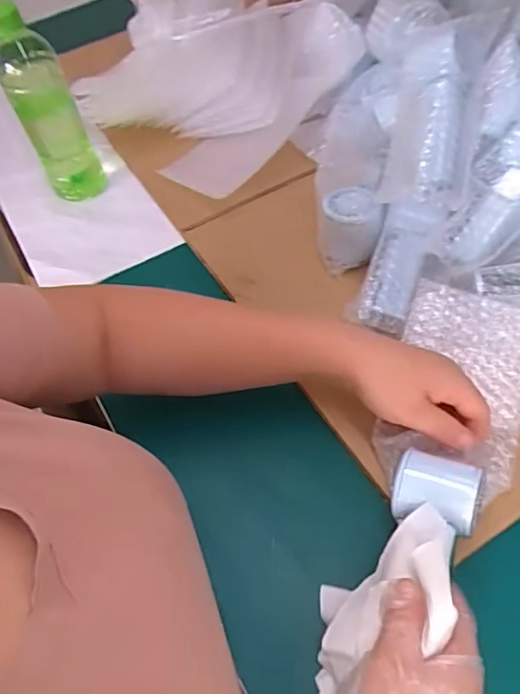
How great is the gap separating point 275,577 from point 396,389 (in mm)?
181

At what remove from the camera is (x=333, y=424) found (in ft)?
1.569

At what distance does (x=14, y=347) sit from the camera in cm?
39.2

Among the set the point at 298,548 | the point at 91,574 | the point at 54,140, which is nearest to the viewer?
the point at 91,574

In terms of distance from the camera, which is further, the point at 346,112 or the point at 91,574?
the point at 346,112

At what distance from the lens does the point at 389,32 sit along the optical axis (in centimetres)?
57.4

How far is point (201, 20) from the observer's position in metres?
0.650

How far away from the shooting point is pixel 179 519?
32.3 centimetres

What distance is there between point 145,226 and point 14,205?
175 millimetres

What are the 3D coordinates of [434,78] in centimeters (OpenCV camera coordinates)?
(16.6, -25.4, 51.5)

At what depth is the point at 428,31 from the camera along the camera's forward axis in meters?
0.537

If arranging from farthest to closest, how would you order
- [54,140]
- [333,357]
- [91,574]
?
1. [54,140]
2. [333,357]
3. [91,574]

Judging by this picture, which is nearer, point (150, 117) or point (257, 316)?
point (257, 316)

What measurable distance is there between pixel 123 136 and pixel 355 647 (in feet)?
2.062

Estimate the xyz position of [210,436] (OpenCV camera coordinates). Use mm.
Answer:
(-45, 80, 482)

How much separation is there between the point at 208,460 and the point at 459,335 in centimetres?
25.3

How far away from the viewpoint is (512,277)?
1.632 ft

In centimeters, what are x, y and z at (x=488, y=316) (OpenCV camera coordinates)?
(20.6, -2.7, 48.2)

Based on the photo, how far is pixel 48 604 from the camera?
24.6 cm

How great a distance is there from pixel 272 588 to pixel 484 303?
1.012 feet

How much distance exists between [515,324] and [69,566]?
0.406 meters

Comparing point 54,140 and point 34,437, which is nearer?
point 34,437

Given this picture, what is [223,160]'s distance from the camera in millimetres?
654
